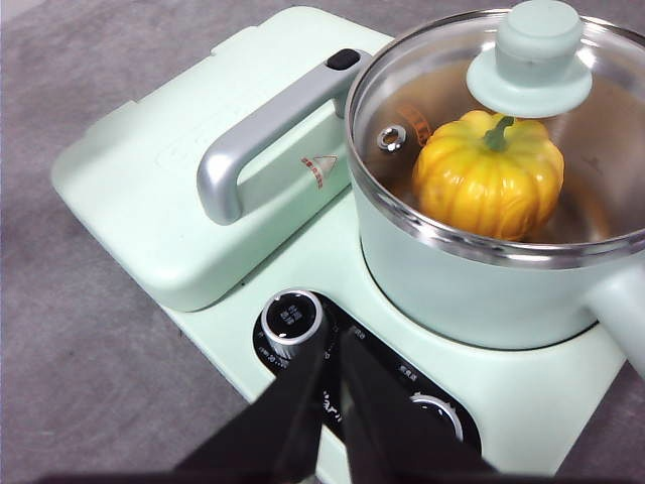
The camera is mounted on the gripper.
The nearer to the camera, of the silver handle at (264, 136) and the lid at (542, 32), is the lid.
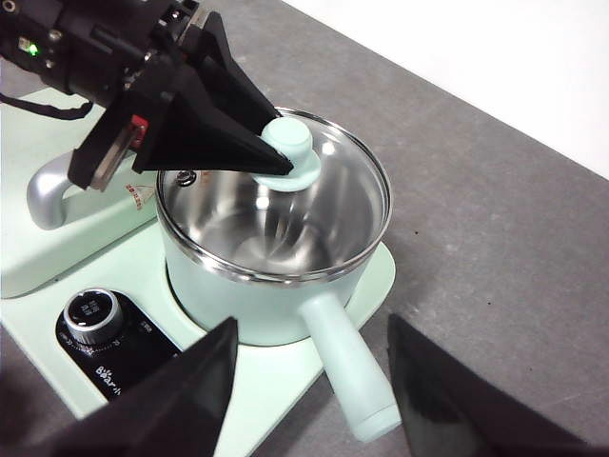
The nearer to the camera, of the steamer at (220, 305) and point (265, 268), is the steamer at (220, 305).
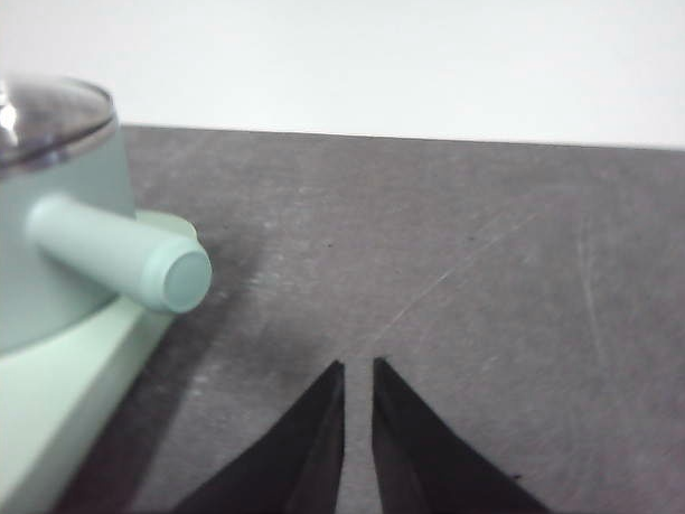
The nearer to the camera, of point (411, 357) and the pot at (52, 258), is the pot at (52, 258).
